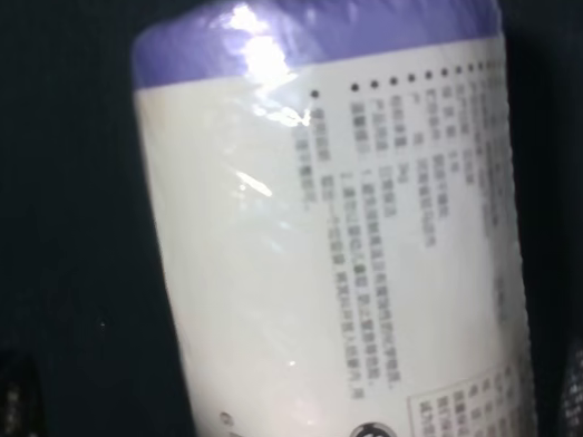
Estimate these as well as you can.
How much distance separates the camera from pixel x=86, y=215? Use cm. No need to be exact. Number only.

18

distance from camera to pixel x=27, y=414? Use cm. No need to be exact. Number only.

11

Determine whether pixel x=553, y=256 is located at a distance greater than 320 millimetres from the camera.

No

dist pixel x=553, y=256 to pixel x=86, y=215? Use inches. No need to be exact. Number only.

5

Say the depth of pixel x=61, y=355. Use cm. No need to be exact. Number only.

19

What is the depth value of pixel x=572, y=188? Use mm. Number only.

179

